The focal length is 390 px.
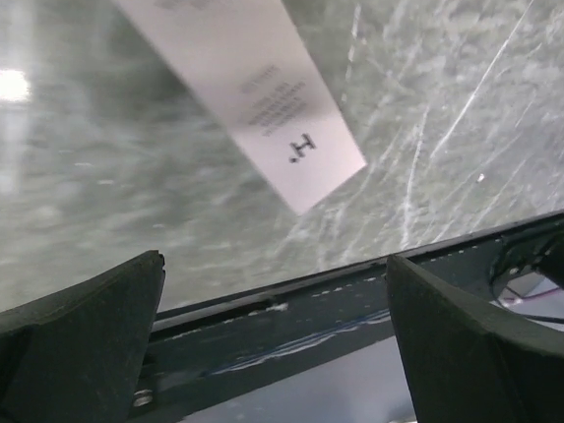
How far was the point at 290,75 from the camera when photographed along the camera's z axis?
0.21 m

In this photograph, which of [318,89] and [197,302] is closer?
[318,89]

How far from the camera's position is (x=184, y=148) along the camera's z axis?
0.744 ft

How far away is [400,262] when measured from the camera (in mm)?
131

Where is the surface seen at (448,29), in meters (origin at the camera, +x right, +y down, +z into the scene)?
(0.111, -0.122, 0.255)

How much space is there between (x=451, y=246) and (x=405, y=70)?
0.768 ft

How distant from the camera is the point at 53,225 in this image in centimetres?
22.1

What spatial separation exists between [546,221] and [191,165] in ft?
1.50

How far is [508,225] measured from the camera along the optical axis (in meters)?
0.45

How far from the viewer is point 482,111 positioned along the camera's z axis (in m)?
0.31

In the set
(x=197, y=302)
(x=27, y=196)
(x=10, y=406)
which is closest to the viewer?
(x=10, y=406)

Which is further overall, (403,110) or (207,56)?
(403,110)

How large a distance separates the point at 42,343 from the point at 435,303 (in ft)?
0.29

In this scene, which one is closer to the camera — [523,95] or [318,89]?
[318,89]

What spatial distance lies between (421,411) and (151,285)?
95 mm

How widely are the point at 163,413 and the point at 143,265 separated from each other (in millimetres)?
291

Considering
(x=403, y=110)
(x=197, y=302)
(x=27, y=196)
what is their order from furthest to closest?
(x=197, y=302) → (x=403, y=110) → (x=27, y=196)

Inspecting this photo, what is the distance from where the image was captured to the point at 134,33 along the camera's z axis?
0.18 meters

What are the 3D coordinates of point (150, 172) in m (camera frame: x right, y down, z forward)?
(-0.077, -0.023, 0.226)

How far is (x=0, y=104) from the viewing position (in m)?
0.18

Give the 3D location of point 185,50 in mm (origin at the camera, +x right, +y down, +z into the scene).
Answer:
(-49, -82, 197)

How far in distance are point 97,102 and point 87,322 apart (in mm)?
137

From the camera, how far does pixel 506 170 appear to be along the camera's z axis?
0.38 m
